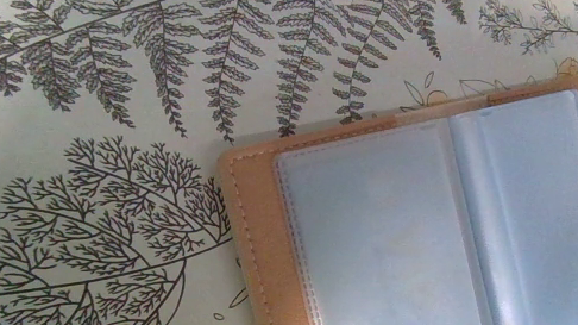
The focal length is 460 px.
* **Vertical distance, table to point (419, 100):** 0 millimetres
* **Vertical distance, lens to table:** 127 millimetres
